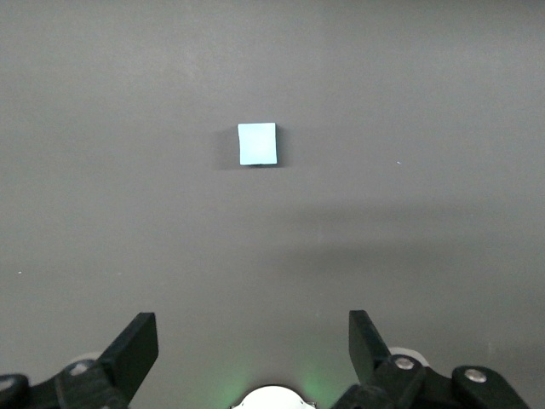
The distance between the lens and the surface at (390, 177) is 57.4 centimeters.
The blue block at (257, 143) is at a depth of 50.3 centimeters.
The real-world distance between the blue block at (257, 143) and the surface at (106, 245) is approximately 34.4 centimeters.
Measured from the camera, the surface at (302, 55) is 52.5 centimeters away.
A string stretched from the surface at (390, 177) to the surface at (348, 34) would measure 24.3 centimeters.
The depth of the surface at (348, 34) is 51.7 centimeters.
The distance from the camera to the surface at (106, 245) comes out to 60.3 centimeters.
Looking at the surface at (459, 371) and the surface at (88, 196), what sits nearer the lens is the surface at (459, 371).
